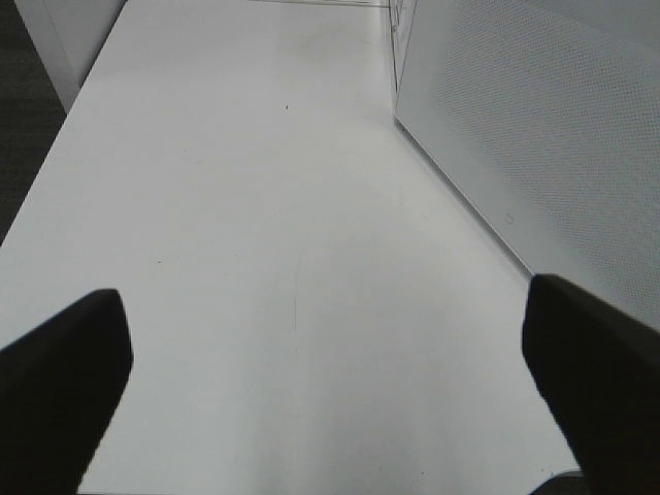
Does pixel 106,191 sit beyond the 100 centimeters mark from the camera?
No
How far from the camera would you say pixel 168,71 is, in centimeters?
Approximately 60.5 centimeters
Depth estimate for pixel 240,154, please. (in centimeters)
Approximately 52.5 centimeters
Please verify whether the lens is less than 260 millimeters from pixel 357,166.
No
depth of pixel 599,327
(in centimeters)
Approximately 9.4 centimeters
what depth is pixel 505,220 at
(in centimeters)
Approximately 44.4 centimeters
